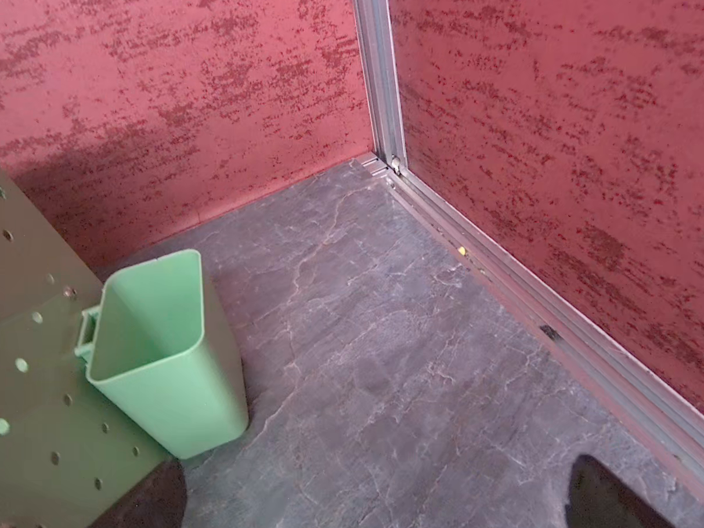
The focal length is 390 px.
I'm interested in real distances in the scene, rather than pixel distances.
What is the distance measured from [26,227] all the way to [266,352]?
18.0 cm

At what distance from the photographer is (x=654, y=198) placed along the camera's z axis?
0.806ft

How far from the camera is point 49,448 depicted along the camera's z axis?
0.581 feet

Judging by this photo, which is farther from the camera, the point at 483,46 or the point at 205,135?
the point at 205,135

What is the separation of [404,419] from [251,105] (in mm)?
379

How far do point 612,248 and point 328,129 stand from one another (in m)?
0.370

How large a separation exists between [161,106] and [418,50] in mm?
290

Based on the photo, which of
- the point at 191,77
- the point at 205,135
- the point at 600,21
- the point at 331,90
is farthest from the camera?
the point at 331,90

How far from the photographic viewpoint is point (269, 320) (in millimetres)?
362

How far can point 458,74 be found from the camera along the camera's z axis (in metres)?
0.386

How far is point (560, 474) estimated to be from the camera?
229mm

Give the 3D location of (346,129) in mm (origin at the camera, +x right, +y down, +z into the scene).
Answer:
(-6, -174, 544)

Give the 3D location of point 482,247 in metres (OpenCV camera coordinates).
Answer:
(0.150, -0.018, 0.439)

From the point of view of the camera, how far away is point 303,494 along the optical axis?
253 mm

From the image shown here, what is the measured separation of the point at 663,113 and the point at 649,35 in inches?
1.64

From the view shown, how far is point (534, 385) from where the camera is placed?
27.0 centimetres

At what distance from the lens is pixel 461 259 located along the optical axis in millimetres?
366

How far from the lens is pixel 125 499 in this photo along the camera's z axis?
80mm

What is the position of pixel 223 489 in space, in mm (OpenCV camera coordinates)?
(-85, 140, 264)

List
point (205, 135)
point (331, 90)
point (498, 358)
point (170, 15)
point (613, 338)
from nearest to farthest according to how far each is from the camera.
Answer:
point (498, 358), point (613, 338), point (170, 15), point (205, 135), point (331, 90)

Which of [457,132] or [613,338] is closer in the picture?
[613,338]

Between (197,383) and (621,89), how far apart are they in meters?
0.311

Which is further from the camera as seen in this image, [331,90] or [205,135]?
[331,90]
